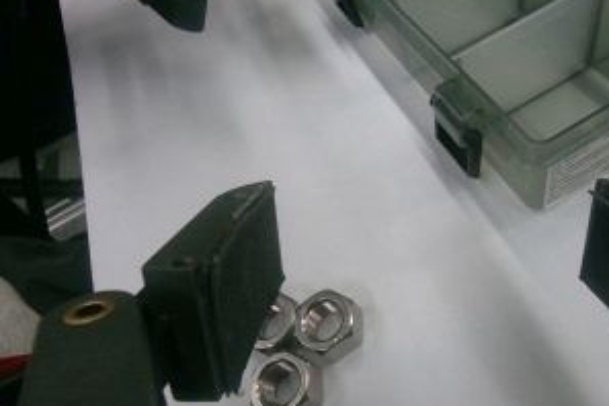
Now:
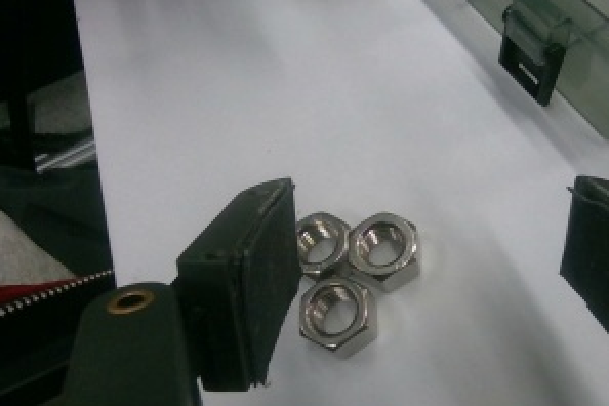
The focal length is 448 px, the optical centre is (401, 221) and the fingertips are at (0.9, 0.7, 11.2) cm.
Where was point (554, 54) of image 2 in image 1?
[472, 138]
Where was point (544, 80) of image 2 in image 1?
[469, 159]
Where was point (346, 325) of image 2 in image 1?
[292, 395]
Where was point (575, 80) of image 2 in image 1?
[502, 154]
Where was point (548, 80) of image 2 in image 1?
[473, 159]
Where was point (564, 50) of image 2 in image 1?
[481, 134]
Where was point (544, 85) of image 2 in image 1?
[470, 162]
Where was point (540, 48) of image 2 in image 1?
[459, 134]
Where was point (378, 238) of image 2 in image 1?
[320, 315]
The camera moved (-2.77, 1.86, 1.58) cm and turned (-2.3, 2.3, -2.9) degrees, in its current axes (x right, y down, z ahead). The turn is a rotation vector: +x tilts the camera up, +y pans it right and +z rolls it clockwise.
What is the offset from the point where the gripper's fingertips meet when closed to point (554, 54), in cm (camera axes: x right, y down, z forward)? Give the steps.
Match in image 1: (472, 138)
Lens distortion: small
Without the rotation = (472, 138) rotated by (2.3, -2.3, 2.9) degrees = (459, 123)
Disparity in x = 459 − 554 = -95 px
Pixels from centre = 459 − 401 = 58 px
Depth = (focal length × move right − pixels from centre × move ahead) ÷ disparity = (448 × (-2.77) − 58 × 1.58) ÷ (-95) = (-1240.96 − 91.64) ÷ (-95) = -1332.6 ÷ (-95) = 14.0 cm
Right of the camera = (x − centre x) × depth ÷ focal length = (554 − 401) × 14.0 ÷ 448 = 4.8 cm
Down from the camera = (y − centre y) × depth ÷ focal length = (54 − 221) × 14.0 ÷ 448 = -5.2 cm
From the fingertips = (right, down, depth) − fingertips = (4.8, -5.2, 14.0) − (0.9, 0.7, 11.2) = (3.9, -5.9, 2.8) cm
Between the fingers? no
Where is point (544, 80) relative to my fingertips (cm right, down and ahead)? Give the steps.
Match in image 1: (469, 159)
Lens distortion: small
Without the rotation = (469, 159) rotated by (2.3, -2.3, 2.9) degrees = (455, 144)
Disparity in x = 455 − 544 = -89 px
Pixels from centre = 455 − 401 = 54 px
Depth = (focal length × move right − pixels from centre × move ahead) ÷ disparity = (448 × (-2.77) − 54 × 1.58) ÷ (-89) = (-1240.96 − 85.32) ÷ (-89) = -1326.28 ÷ (-89) = 14.9 cm
Right of the camera = (x − centre x) × depth ÷ focal length = (544 − 401) × 14.9 ÷ 448 = 4.8 cm
Down from the camera = (y − centre y) × depth ÷ focal length = (80 − 221) × 14.9 ÷ 448 = -4.7 cm
From the fingertips = (right, down, depth) − fingertips = (4.8, -4.7, 14.9) − (0.9, 0.7, 11.2) = (3.9, -5.4, 3.7) cm
Between the fingers? no
